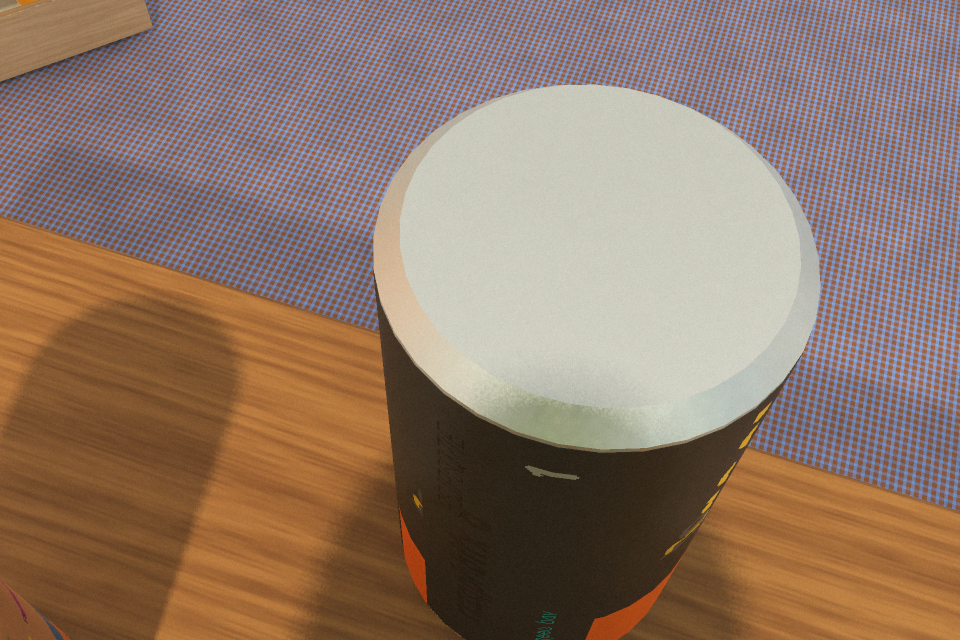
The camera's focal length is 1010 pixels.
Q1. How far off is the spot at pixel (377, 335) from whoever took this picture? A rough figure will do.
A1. 28 cm.

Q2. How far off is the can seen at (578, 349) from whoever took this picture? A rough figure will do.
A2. 14 cm.

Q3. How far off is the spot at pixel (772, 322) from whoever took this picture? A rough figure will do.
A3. 14 cm.

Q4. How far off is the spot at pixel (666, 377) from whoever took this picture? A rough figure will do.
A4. 13 cm.

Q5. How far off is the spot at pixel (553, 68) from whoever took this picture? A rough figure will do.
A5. 154 cm.

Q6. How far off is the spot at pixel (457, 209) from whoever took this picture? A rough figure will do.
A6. 15 cm.

